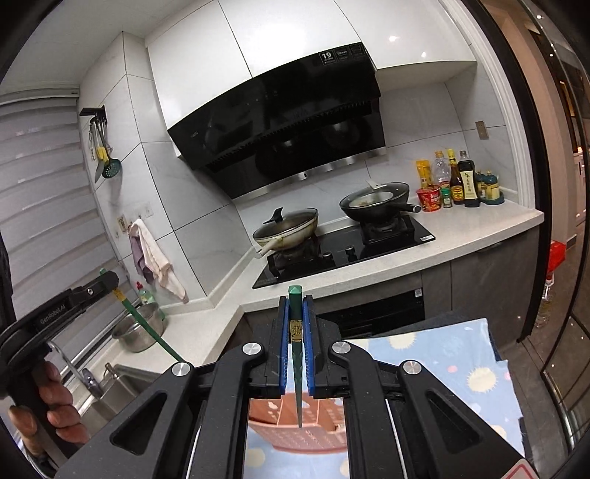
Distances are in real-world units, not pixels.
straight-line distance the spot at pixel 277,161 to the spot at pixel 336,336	1.116 metres.
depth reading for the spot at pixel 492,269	0.639 metres.
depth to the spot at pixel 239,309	0.841 metres.
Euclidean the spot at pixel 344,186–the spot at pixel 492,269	0.864 metres.
